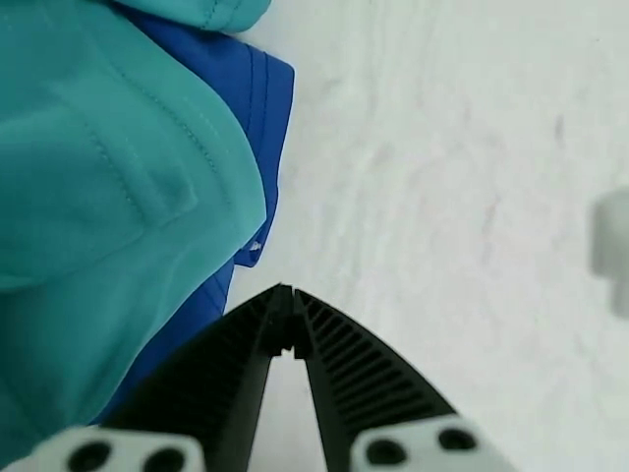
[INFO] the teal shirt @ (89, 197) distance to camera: 4.4 inches
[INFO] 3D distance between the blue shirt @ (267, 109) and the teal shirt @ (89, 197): 3.2 inches
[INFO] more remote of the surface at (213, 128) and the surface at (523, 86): the surface at (523, 86)
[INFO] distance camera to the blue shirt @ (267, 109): 6.7 inches
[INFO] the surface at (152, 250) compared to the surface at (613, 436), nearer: the surface at (152, 250)
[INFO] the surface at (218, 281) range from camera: 7.3 inches
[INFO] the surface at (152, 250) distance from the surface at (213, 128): 1.7 inches
